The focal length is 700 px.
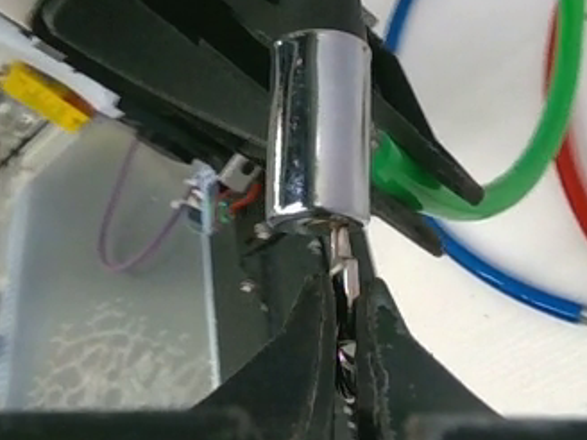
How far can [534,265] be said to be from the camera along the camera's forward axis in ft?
1.380

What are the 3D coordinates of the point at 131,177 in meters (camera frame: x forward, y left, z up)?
(0.814, 0.183, 0.048)

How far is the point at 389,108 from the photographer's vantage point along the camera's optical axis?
0.184 meters

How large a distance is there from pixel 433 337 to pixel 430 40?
0.812 feet

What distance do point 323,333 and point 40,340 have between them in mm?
771

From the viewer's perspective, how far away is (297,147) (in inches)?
5.41

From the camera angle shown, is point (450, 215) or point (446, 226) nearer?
point (450, 215)

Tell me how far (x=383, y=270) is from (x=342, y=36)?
376 mm

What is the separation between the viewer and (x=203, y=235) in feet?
2.196

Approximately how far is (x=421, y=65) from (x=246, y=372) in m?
0.496

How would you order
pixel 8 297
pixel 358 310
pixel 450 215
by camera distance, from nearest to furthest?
pixel 358 310 → pixel 450 215 → pixel 8 297

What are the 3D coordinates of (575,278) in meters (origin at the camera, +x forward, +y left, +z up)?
(0.399, -0.165, -0.034)

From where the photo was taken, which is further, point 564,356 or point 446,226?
point 446,226

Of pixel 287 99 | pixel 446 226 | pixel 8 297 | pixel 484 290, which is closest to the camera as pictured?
pixel 287 99

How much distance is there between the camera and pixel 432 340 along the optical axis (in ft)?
1.491

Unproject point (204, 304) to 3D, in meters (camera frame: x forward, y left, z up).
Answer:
(0.629, 0.077, -0.075)

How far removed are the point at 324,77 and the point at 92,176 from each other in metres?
0.790

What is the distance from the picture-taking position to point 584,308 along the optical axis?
38.1 cm

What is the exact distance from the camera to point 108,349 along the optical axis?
709 millimetres

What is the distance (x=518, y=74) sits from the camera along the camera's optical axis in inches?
19.07

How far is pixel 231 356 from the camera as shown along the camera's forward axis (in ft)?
1.892

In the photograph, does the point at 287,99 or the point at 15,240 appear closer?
the point at 287,99

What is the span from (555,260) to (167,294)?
0.385 metres
